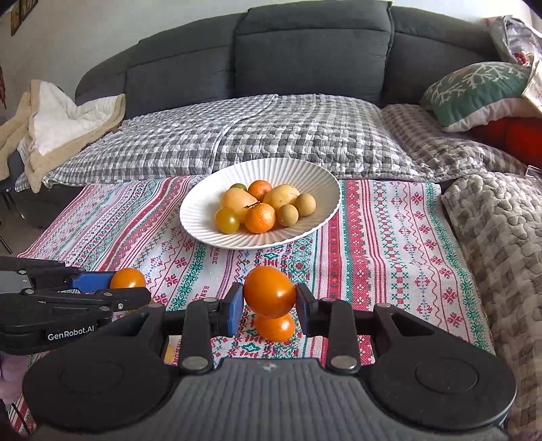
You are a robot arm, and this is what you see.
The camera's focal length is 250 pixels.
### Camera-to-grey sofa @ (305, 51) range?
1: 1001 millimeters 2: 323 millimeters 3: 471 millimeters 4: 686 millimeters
4

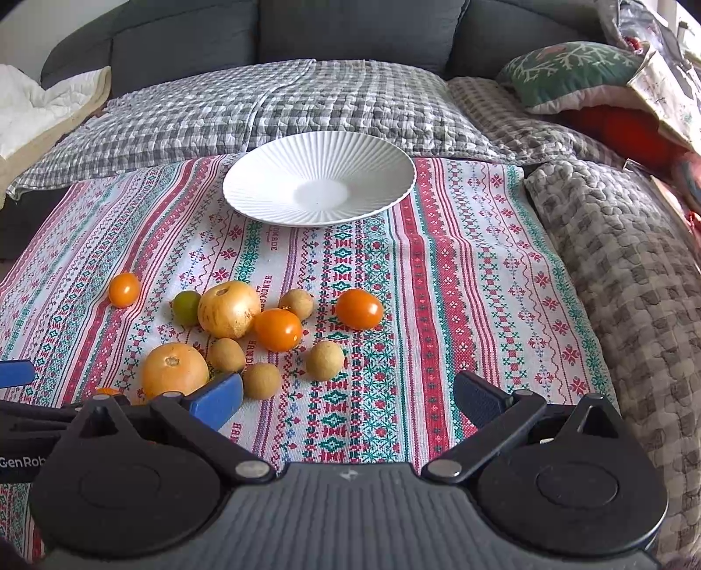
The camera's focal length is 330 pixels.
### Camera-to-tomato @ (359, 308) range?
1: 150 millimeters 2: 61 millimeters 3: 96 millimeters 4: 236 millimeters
4

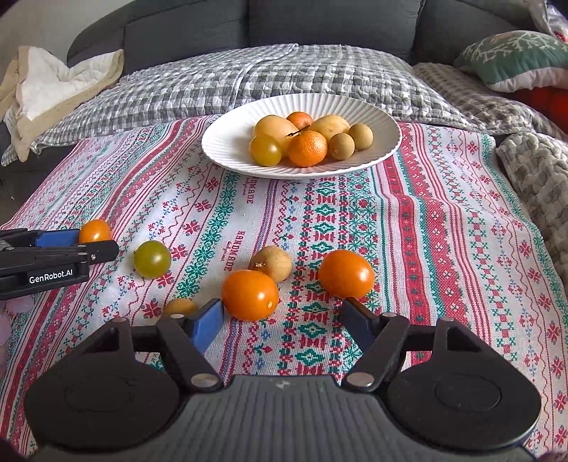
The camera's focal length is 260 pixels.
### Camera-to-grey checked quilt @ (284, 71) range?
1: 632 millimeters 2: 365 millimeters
2

